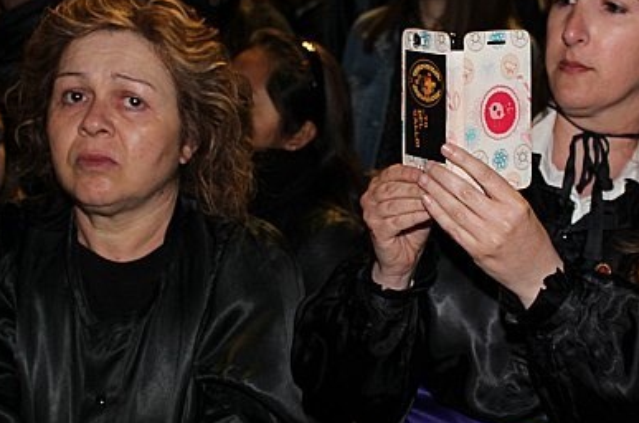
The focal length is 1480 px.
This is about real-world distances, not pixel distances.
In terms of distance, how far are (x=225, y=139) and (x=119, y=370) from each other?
2.03 ft

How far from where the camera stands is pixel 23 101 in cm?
342

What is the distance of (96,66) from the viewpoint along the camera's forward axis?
3190 mm

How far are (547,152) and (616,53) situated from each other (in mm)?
263

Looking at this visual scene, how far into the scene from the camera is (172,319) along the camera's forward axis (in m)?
3.10

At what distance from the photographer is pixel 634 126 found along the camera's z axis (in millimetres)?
3040

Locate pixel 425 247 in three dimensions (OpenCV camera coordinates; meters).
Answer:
(0.20, 0.07, 2.86)

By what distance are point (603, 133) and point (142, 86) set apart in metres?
0.99

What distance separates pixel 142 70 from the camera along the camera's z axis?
322 cm

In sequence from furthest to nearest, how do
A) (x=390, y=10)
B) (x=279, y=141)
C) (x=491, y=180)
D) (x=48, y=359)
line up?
(x=390, y=10), (x=279, y=141), (x=48, y=359), (x=491, y=180)

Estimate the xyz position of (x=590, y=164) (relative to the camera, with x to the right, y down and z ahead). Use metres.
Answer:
(0.54, -0.09, 2.94)

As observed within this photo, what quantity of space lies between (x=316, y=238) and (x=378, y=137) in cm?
161

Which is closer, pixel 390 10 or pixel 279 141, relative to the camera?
pixel 279 141

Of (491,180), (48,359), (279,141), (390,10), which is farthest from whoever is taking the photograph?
(390,10)

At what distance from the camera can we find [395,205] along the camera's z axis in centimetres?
267

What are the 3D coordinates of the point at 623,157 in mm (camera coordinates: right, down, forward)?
(624, -110, 3004)

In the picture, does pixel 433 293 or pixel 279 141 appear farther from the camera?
pixel 279 141

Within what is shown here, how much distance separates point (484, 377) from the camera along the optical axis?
2.80 meters

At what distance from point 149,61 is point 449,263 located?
32.3 inches

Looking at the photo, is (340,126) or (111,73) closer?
(111,73)

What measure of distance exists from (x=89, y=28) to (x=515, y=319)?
1.21m

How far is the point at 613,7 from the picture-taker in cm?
290

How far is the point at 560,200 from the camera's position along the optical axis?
2.94 meters
